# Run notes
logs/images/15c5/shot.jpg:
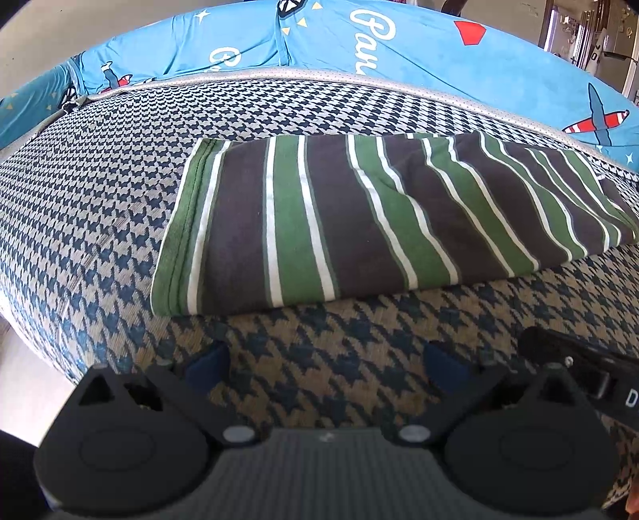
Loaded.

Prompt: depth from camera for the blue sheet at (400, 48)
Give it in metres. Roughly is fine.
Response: 0.40 metres

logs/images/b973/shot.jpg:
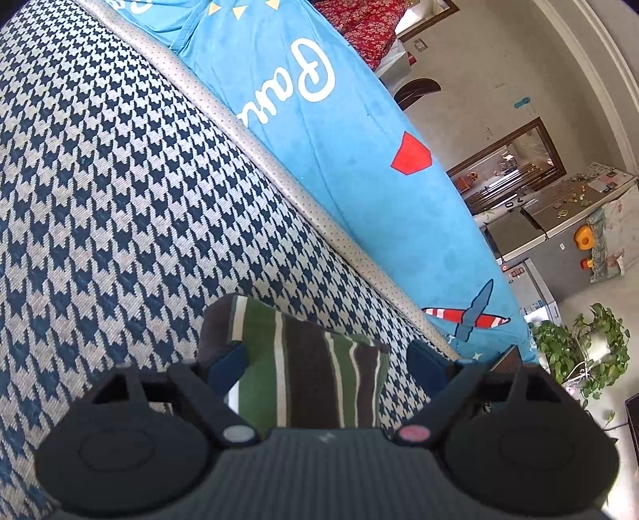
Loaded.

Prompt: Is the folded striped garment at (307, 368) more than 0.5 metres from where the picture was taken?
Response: no

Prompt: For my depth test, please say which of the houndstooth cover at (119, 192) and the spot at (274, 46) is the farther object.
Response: the spot at (274, 46)

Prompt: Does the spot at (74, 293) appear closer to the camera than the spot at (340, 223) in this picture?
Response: yes

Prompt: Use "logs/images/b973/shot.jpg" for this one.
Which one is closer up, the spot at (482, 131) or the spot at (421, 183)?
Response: the spot at (421, 183)

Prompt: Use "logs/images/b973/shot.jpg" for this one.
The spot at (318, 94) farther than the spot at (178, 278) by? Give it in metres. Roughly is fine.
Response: 0.12 metres

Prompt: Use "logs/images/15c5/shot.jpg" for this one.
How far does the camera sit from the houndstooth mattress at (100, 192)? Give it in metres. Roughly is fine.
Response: 0.25 metres

